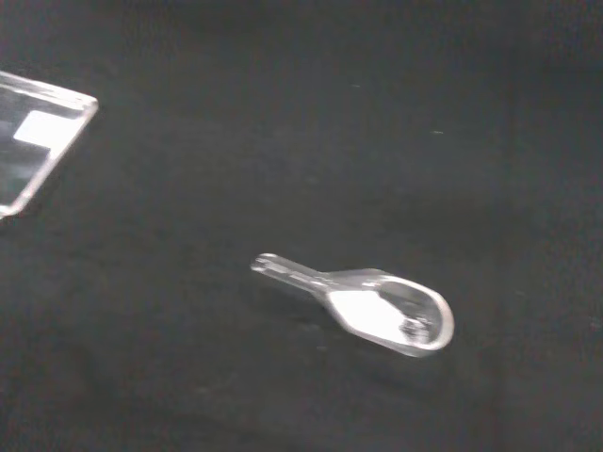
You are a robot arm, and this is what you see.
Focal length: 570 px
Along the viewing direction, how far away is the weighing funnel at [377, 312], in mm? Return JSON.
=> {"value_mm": 302}
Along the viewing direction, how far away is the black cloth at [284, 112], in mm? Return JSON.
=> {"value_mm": 387}
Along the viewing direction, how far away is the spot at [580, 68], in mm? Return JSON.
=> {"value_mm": 441}
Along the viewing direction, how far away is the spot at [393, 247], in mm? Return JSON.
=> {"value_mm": 336}
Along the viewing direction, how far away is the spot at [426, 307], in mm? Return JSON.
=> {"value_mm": 303}
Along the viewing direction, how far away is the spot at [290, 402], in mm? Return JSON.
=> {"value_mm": 280}
